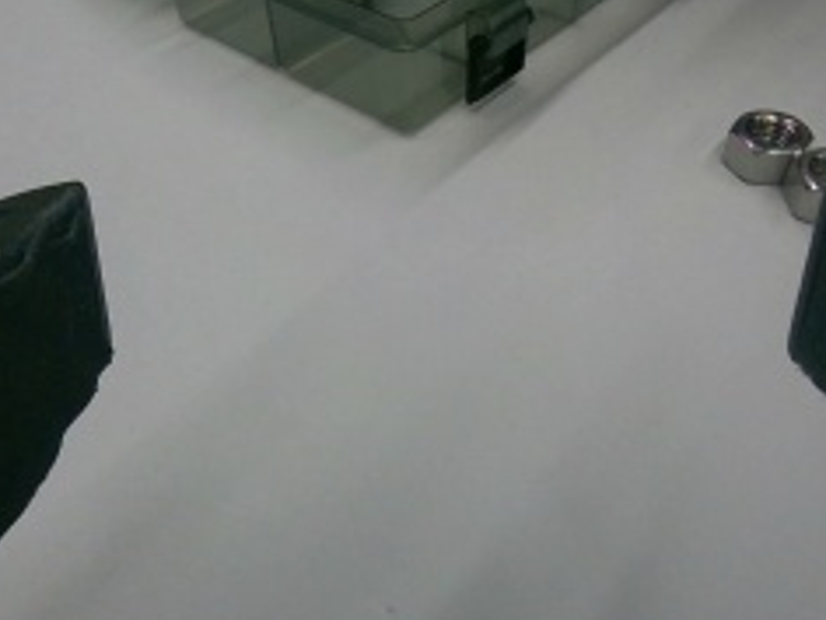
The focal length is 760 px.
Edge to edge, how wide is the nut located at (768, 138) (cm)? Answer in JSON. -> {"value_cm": 1.8}
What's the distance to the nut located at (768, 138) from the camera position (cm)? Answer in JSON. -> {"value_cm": 22.3}
